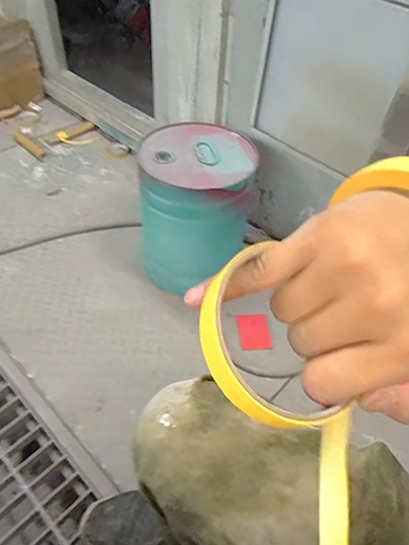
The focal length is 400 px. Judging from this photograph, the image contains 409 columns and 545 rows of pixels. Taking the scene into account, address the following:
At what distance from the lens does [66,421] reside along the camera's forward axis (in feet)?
2.662

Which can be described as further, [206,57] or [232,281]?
[206,57]

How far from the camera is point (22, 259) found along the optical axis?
42.22 inches

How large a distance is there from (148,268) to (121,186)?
0.422 m

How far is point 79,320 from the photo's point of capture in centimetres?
95.7

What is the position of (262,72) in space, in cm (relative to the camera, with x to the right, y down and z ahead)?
(11.9, -40.6, 82.0)

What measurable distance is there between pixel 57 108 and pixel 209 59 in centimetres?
81.0

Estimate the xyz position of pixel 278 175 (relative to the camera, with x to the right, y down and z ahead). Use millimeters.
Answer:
(197, -258, 1079)

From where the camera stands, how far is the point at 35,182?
4.247ft

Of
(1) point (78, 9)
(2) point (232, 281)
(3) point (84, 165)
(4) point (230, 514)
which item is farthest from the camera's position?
(1) point (78, 9)

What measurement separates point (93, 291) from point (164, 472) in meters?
0.749

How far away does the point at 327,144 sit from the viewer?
81.6cm

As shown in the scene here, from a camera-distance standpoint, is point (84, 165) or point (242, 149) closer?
point (242, 149)

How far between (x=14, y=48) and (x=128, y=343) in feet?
3.964

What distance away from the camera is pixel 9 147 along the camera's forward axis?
1.391 m

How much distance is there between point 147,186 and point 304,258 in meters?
0.689

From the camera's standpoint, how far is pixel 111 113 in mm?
1438

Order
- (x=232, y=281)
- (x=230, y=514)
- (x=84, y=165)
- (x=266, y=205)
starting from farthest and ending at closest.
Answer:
(x=84, y=165), (x=266, y=205), (x=230, y=514), (x=232, y=281)

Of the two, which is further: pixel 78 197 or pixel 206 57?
pixel 78 197

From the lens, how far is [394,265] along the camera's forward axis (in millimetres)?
164

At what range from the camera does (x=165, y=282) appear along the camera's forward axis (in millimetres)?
1001

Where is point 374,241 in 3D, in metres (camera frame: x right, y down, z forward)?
(0.072, -0.013, 0.170)

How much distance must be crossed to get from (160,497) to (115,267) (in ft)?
2.581
